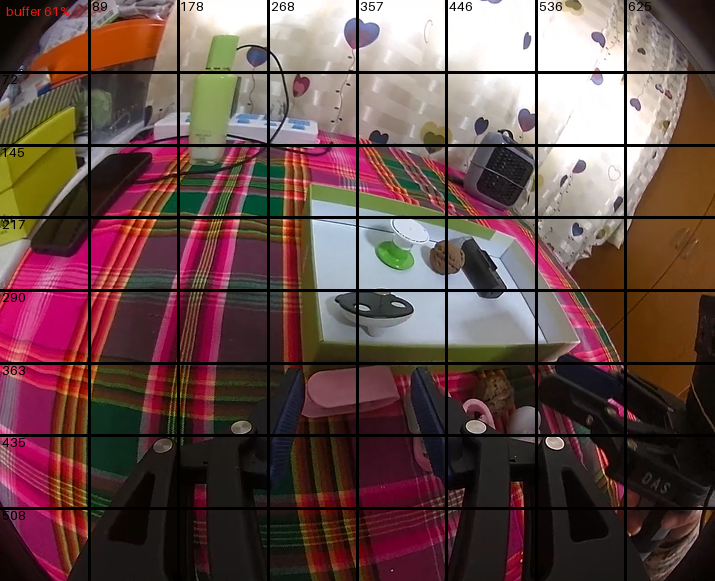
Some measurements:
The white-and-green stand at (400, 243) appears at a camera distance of 0.207 metres.
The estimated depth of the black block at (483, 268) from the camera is 0.234 metres.
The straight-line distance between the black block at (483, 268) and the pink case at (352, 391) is 0.180 metres.
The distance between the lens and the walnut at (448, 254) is 0.220 metres.
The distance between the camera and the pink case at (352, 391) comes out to 0.119 metres.
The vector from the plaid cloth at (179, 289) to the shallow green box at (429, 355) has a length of 0.153 metres.
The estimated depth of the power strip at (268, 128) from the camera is 0.306 metres.
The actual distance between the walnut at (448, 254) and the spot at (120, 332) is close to 0.245 metres.
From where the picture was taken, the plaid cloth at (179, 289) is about 0.146 metres away.
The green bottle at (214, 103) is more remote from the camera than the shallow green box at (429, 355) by 0.056 metres.
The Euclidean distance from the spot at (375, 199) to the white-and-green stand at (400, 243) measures 0.048 metres.
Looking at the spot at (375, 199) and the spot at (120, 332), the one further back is the spot at (375, 199).
